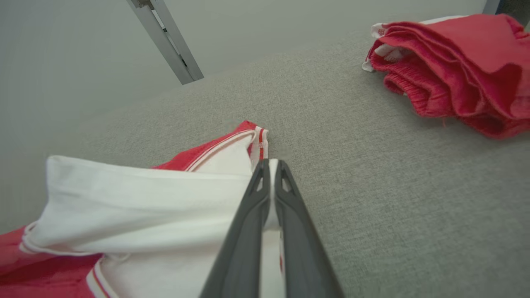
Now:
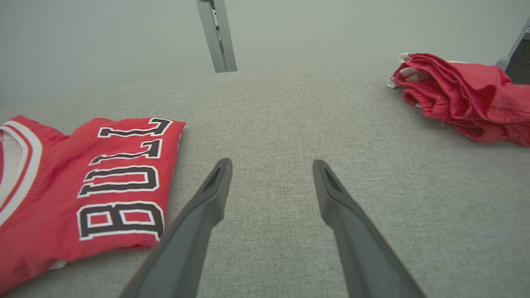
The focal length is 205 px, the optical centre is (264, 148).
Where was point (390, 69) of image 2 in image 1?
[365, 43]
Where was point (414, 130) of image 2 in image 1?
[406, 137]
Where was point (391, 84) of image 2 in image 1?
[368, 67]
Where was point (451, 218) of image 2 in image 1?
[476, 288]
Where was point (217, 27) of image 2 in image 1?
[164, 29]
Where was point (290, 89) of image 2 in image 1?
[244, 101]
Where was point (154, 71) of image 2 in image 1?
[114, 96]
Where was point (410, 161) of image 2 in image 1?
[407, 193]
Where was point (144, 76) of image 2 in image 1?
[107, 104]
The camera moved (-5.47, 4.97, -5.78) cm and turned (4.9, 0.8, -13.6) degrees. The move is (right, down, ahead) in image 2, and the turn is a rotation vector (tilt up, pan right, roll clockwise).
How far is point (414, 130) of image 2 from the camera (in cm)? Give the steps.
Match in image 1: (406, 137)
Lens distortion: small
Without the rotation = (406, 137) rotated by (-4.9, -0.8, 13.6) degrees = (399, 188)
Shift in y = 188 − 130 = 58 px
Pixels from centre = 188 − 148 = 40 px
Depth = (focal length × move down − pixels from centre × move ahead) / shift = (205 × 4.97 − 40 × (-5.78)) / 58 = (1018.85 − (-231.2)) / 58 = 1250.05 / 58 = 21.6 cm
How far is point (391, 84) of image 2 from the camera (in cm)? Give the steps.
Match in image 1: (368, 67)
Lens distortion: small
Without the rotation = (368, 67) rotated by (-4.9, -0.8, 13.6) degrees = (376, 112)
Shift in y = 112 − 84 = 28 px
Pixels from centre = 112 − 148 = -36 px
Depth = (focal length × move down − pixels from centre × move ahead) / shift = (205 × 4.97 − (-36) × (-5.78)) / 28 = (1018.85 − 208.08) / 28 = 810.77 / 28 = 29.0 cm
